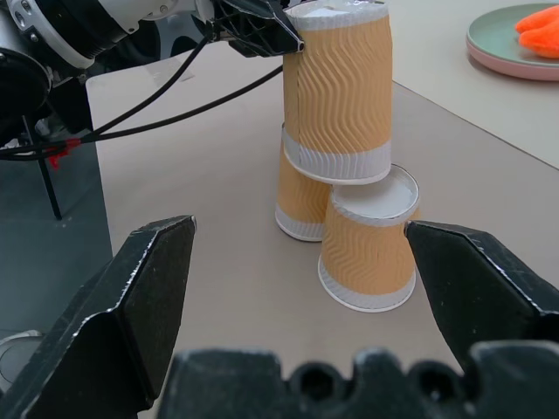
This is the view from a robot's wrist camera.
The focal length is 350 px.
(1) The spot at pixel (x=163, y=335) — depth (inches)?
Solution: 2.8 inches.
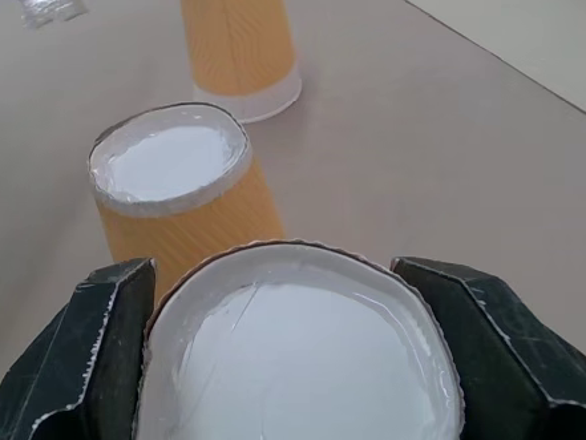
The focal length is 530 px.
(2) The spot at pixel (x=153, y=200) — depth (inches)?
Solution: 5.9 inches.
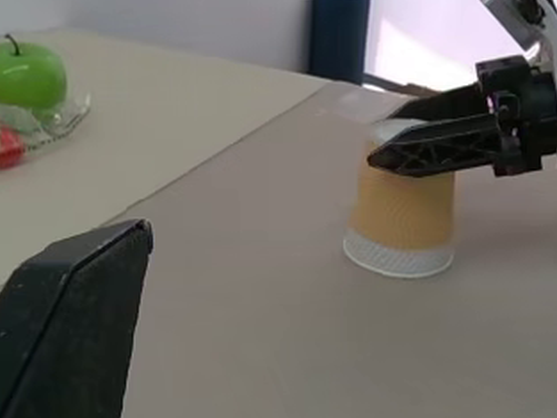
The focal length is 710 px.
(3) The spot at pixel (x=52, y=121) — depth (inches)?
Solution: 23.4 inches.
